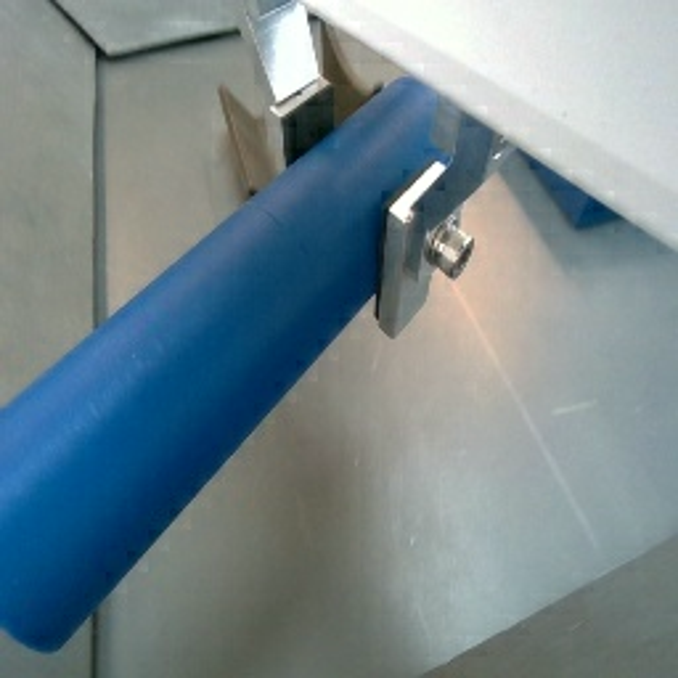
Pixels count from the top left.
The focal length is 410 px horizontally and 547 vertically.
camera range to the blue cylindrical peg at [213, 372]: 9.6 centimetres
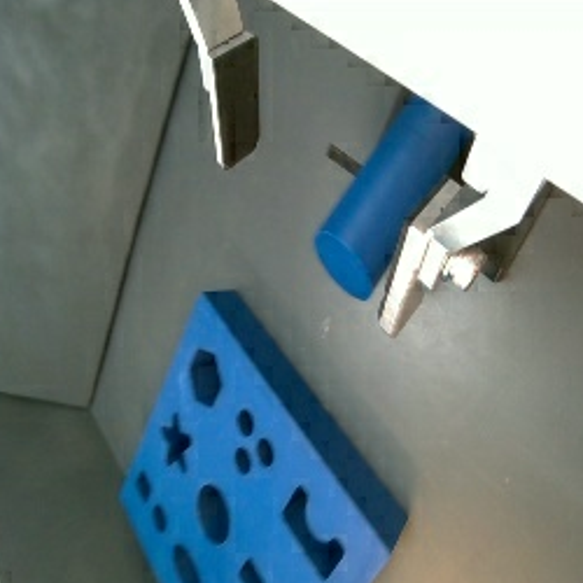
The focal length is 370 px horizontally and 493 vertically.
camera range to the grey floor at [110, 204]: 45.1 centimetres
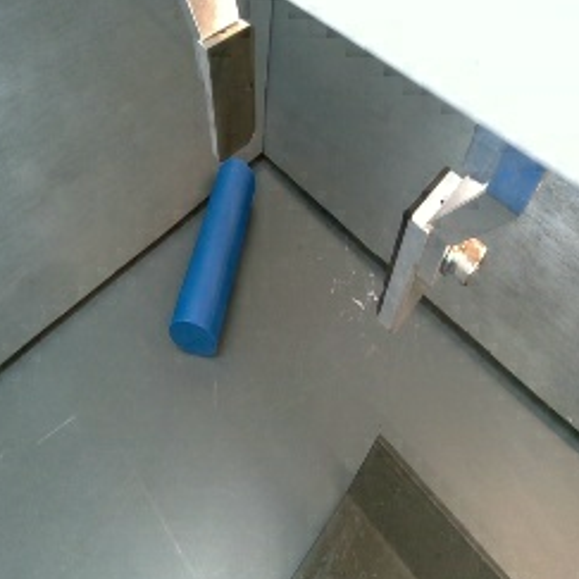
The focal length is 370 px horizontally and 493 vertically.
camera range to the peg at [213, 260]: 31.9 centimetres
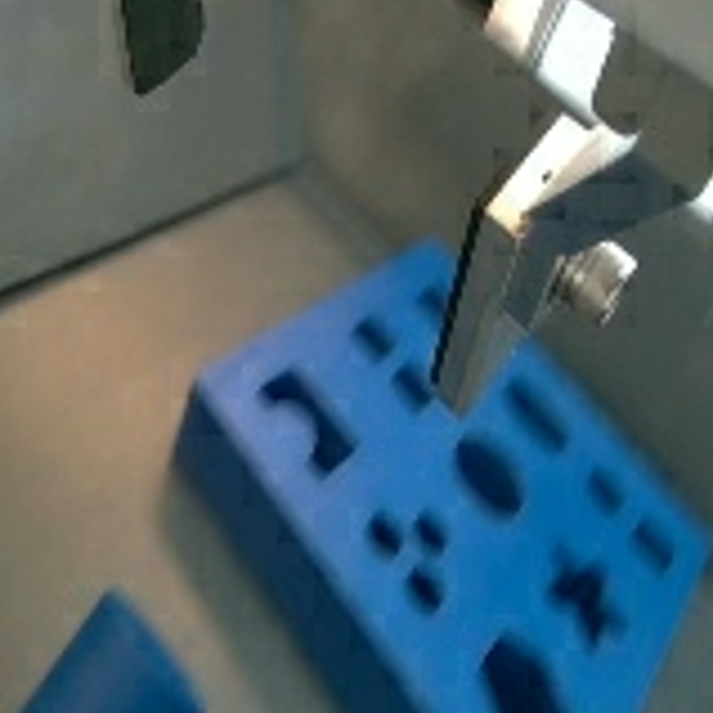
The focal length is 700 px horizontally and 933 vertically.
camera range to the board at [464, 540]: 36.9 centimetres
